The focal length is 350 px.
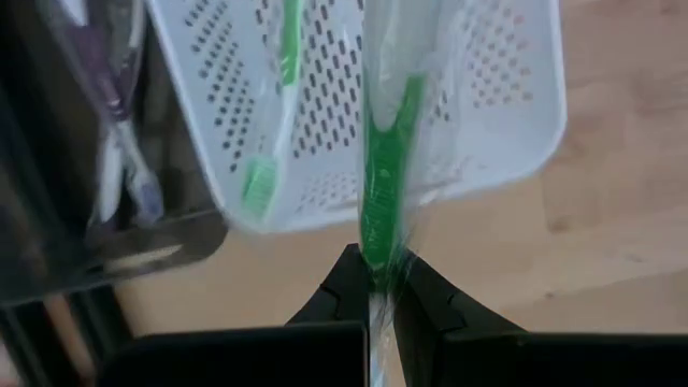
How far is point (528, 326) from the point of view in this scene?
0.254 meters

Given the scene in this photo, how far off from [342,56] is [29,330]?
0.928 ft

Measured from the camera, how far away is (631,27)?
0.686ft

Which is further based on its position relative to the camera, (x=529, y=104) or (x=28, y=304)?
(x=28, y=304)

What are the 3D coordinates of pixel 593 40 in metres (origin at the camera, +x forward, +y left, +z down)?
(0.211, -0.152, -0.096)

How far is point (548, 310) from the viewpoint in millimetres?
251

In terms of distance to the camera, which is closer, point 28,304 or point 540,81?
point 540,81

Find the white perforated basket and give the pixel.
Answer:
(505, 97)

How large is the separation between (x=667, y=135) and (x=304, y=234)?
246mm

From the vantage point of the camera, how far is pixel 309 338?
1.41 inches

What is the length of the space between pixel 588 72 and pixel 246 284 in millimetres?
266

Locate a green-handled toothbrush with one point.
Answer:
[378,194]

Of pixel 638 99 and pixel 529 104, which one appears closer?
pixel 529 104

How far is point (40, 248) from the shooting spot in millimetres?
227

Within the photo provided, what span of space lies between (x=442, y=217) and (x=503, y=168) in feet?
0.303

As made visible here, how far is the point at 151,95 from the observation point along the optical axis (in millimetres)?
219

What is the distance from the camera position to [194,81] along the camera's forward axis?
14.2 centimetres

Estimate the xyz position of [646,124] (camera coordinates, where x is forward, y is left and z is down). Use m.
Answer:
(0.221, -0.193, -0.047)

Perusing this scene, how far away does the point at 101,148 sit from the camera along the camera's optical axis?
0.226 metres
